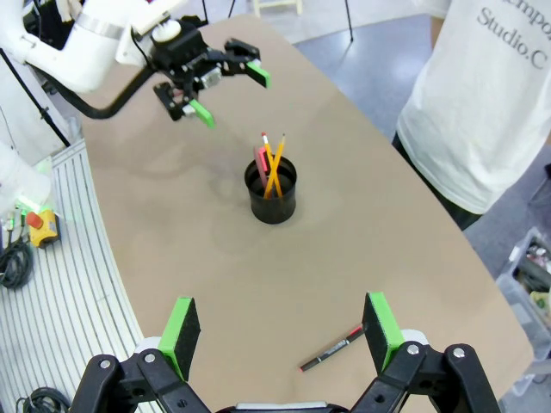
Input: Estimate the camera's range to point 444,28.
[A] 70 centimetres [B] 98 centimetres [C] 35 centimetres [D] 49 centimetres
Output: [D]
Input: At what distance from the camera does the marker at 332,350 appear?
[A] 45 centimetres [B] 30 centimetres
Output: [A]
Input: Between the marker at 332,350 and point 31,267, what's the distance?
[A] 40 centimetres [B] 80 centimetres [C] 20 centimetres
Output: [B]
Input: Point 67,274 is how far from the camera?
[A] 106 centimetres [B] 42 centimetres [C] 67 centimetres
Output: [C]
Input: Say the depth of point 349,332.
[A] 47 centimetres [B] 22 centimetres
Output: [A]
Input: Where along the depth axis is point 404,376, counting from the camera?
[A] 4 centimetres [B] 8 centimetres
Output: [B]
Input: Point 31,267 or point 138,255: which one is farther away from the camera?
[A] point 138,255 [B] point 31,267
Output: [B]
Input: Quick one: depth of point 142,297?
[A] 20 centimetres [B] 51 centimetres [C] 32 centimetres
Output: [B]
